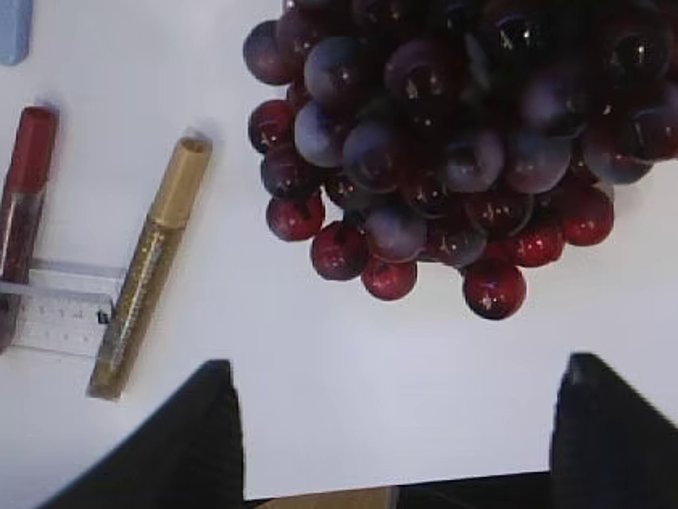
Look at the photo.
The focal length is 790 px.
I'm trying to figure out how much farther back point (182, 110) is than point (461, 120). Any idea in centimetres? Roughly is fine. Approx. 11 cm.
Point (237, 57) is how far from the camera in centimetres? Roughly is fine. Approx. 27 cm.
Let me know the depth of point (62, 200). [centimetres] Roughly is fine. Approx. 33 cm.
Less than 100 cm between the lens and point (13, 495)? Answer yes or no. Yes.
What's the camera depth reading for point (549, 216) in centimetres? Roughly is fine. Approx. 22 cm.
does point (45, 459) exceed 20 cm in distance from the camera
Answer yes or no. Yes.
